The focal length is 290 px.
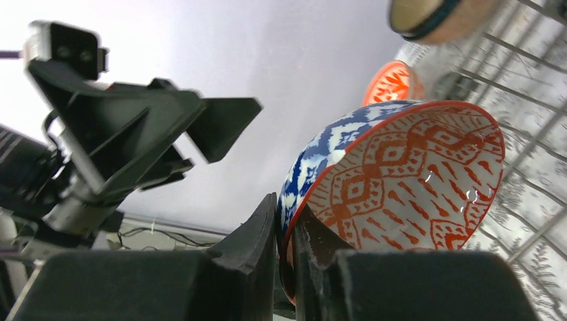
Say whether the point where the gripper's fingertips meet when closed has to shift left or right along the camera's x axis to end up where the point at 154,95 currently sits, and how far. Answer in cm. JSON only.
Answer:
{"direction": "left", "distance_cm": 7.8}

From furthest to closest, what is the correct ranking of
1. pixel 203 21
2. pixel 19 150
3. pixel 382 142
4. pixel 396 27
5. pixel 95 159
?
pixel 203 21
pixel 396 27
pixel 19 150
pixel 95 159
pixel 382 142

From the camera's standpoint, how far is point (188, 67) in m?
0.56

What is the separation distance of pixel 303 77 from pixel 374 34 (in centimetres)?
15.5

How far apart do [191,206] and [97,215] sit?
516 mm

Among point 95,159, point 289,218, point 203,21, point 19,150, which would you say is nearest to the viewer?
point 289,218

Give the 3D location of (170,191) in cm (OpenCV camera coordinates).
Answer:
(-29.5, 7.1, 73.4)

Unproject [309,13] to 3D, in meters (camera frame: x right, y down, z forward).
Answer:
(0.043, -0.270, 0.518)

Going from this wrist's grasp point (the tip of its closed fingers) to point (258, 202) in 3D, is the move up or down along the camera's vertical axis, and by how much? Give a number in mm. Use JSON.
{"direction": "down", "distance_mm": 86}

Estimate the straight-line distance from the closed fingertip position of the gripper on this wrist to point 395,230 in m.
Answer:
0.07

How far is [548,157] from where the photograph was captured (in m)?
0.24

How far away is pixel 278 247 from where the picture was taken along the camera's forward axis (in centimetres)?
11.4

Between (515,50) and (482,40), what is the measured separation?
0.05m

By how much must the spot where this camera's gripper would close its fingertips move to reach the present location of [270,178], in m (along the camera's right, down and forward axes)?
(-0.039, 0.018, 0.586)

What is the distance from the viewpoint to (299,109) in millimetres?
629

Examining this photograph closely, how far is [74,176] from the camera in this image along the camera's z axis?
0.781 ft

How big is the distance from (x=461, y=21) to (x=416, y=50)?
0.488 ft

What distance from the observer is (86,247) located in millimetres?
299

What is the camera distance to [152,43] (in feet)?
1.73

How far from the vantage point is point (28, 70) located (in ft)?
0.58

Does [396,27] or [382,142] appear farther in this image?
[396,27]

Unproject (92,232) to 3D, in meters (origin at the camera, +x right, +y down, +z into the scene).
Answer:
(-0.200, 0.071, 0.296)

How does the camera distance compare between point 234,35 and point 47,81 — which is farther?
point 234,35

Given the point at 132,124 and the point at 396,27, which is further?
the point at 396,27

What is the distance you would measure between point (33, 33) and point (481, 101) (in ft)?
1.41

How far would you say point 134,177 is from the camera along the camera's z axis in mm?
178

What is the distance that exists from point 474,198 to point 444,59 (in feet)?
1.01
